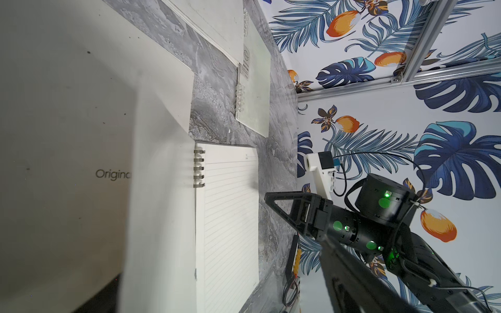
What's the straight-line gap from fingertip to the thin white page near [227, 204]?
(1) 6.5 centimetres
(2) 18.7 centimetres
(3) 11.0 centimetres
(4) 31.8 centimetres
Answer: (2)
